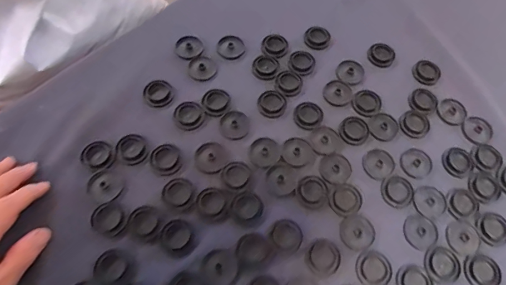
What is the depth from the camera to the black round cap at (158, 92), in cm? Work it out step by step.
Edges: (142, 94), (173, 94)
Real size across the line of sight ~ 3.4 cm
Size in pixels = 173 - 142 = 31 px
Focal length ~ 430 px
Depth = focal length * real size / size in pixels = 430 * 3.4 / 31 = 47.2 cm
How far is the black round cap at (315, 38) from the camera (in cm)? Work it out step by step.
Edges: (303, 38), (331, 38)
Real size across the line of sight ~ 3.4 cm
Size in pixels = 331 - 303 = 28 px
Depth = focal length * real size / size in pixels = 430 * 3.4 / 28 = 52.2 cm
